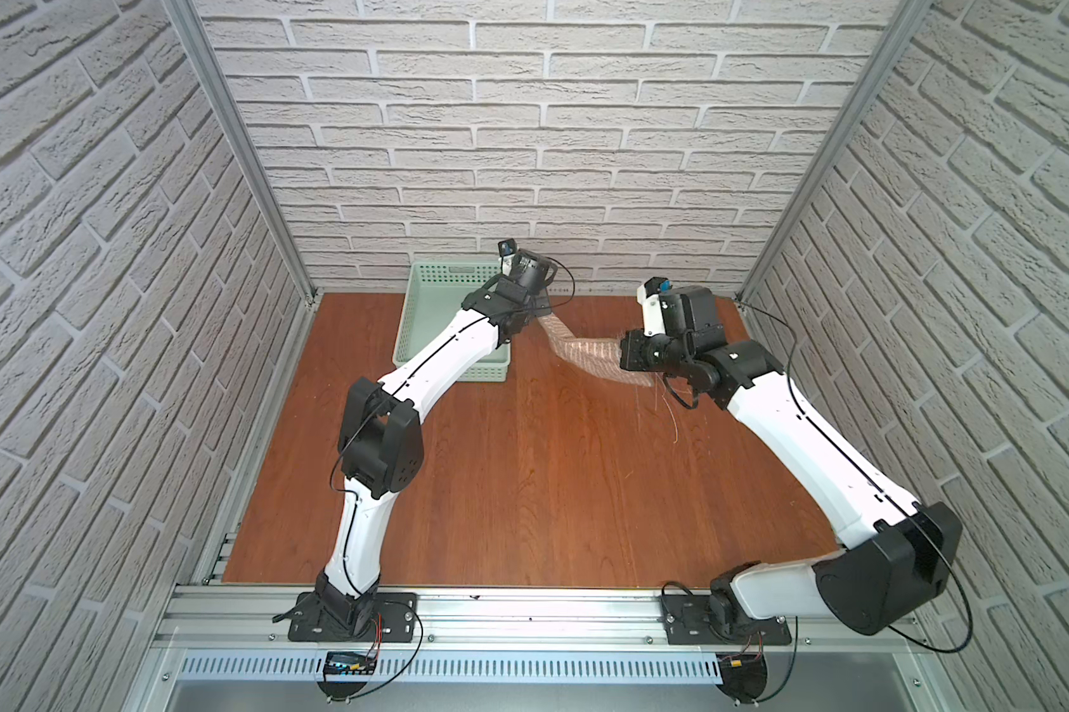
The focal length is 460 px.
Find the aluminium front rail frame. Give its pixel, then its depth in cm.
(561, 635), 75.2 cm
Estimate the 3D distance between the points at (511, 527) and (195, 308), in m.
0.692
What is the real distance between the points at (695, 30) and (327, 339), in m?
0.996
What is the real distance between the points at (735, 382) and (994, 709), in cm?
64.1
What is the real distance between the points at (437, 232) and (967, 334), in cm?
99.0
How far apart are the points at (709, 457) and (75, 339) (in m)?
1.057
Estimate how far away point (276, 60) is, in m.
0.831
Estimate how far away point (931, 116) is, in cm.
72.5
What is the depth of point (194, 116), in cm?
81.1
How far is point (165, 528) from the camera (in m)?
0.756
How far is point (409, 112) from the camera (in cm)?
90.2
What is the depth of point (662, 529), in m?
0.853
